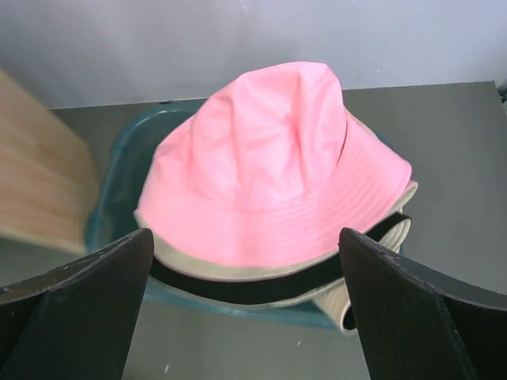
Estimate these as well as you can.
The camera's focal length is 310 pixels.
Measured sideways from the fingers, the position of the tan brim @ column 186, row 264 is 0.072 m to the left.
Measured from the fingertips, the pink hat is 0.187 m away.
The lateral move that lines the hand up with the black brim @ column 261, row 289 is 0.013 m to the right.
Moving straight along its axis, the tool tip reaches the level of the tan brim @ column 186, row 264 after 0.085 m.
